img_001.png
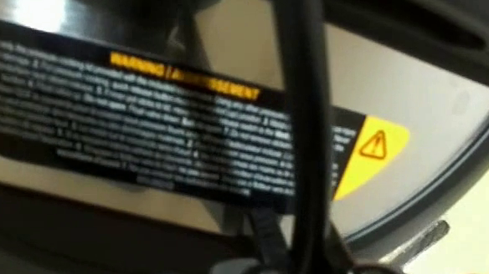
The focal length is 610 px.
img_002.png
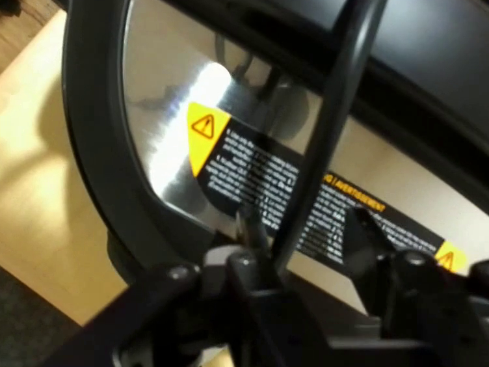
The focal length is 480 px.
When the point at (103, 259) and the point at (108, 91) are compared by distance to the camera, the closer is the point at (108, 91).
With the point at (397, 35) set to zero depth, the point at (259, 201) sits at five centimetres.
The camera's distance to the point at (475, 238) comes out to twenty-two centimetres.
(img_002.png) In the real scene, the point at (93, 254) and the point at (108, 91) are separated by thirty centimetres, point to point.
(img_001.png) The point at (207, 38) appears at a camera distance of sixteen centimetres.
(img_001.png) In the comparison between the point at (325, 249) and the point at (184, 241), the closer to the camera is the point at (325, 249).
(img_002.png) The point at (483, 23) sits fifteen centimetres from the camera.
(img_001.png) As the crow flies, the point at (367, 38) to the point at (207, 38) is four centimetres.
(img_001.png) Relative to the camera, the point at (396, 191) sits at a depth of nineteen centimetres.
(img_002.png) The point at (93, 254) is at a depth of forty-five centimetres.
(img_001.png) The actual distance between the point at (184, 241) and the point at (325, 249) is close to five centimetres.
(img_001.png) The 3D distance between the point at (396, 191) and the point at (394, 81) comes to four centimetres.
